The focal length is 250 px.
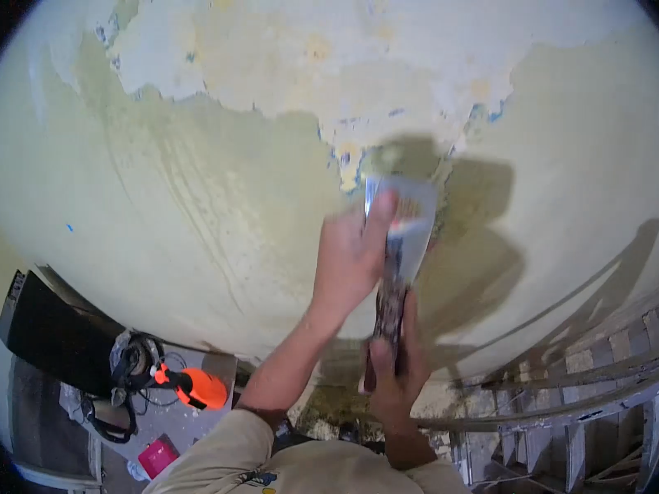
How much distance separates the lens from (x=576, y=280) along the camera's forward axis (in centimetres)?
30.1

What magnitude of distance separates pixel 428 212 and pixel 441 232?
0.059m

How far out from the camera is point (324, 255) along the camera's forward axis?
0.211 m

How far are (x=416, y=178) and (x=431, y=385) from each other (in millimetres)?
1451

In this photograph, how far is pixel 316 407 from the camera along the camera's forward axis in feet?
3.957

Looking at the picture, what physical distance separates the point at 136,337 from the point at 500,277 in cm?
127.9

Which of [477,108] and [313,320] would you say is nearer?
[477,108]

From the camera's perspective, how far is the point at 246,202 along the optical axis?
24.1cm

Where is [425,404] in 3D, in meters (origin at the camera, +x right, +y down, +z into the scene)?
(0.546, 0.913, 1.181)

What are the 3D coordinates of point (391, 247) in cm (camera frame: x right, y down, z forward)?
(5.3, 0.0, 21.3)

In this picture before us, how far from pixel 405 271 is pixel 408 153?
0.326 feet

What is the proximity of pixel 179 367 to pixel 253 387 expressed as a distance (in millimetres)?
758

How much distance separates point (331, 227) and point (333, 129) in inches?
3.04

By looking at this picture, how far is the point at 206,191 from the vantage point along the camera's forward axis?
230 mm

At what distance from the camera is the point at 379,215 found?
0.657 feet

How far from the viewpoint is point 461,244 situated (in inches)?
10.49

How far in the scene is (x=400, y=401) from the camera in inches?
7.98

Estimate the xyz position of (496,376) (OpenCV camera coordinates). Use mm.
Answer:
(976, 760, 1101)

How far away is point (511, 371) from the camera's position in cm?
107.2
